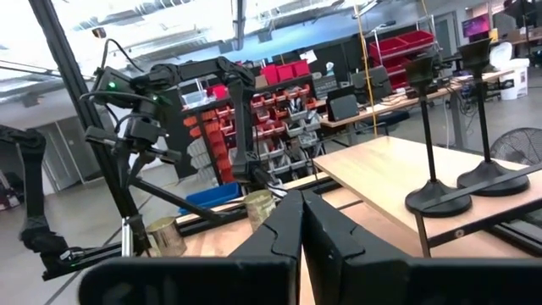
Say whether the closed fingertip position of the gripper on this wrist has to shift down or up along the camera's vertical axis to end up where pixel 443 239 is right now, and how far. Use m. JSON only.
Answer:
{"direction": "down", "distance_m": 0.067}

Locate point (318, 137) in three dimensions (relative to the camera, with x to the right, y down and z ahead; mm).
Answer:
(431, -156, 2540)

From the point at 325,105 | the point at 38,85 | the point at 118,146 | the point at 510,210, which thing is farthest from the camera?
the point at 38,85

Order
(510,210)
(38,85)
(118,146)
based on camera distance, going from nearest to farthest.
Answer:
(510,210)
(118,146)
(38,85)

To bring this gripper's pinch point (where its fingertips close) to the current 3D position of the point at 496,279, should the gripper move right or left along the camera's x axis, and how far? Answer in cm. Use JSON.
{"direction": "right", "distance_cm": 1.7}

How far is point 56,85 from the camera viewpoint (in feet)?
15.074

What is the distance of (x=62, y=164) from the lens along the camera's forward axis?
187.61 inches

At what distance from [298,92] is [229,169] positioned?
1096 mm

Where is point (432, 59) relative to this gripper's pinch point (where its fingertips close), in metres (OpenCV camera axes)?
(0.161, -0.120, 0.183)

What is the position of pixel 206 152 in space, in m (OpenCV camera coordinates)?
(-0.713, -0.027, 2.966)

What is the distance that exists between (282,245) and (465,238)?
0.533 m

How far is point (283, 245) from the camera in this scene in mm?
63

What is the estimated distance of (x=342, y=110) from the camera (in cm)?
240.7

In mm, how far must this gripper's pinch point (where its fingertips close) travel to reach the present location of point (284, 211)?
27

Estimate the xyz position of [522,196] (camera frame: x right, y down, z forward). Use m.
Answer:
(0.272, 0.045, 0.295)

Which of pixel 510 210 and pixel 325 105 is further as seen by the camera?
pixel 325 105

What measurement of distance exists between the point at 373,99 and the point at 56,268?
9.725 ft

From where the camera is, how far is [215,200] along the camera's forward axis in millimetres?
2694

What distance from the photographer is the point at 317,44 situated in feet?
15.691

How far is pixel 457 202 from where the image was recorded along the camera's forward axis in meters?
0.302

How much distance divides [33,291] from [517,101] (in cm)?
638.4

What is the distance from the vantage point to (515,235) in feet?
1.381

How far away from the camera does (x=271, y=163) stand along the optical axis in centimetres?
250.5

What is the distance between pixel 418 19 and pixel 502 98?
73.16 inches

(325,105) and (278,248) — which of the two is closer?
(278,248)

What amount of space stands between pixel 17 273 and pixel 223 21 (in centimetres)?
439.2
